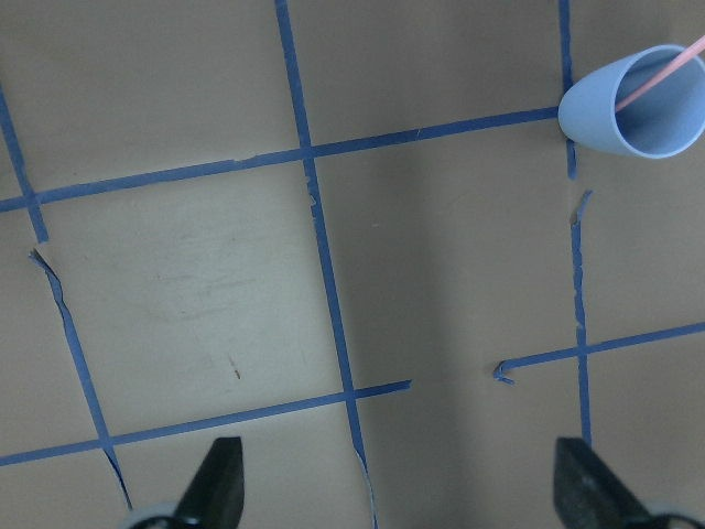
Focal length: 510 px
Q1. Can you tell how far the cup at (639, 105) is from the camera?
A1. approximately 43.7cm

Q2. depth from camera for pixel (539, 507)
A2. approximately 56.0cm

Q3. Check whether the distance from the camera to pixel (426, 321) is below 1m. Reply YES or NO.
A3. YES

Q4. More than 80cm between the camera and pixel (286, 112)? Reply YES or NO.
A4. NO

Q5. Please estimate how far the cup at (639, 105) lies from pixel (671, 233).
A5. approximately 13.9cm

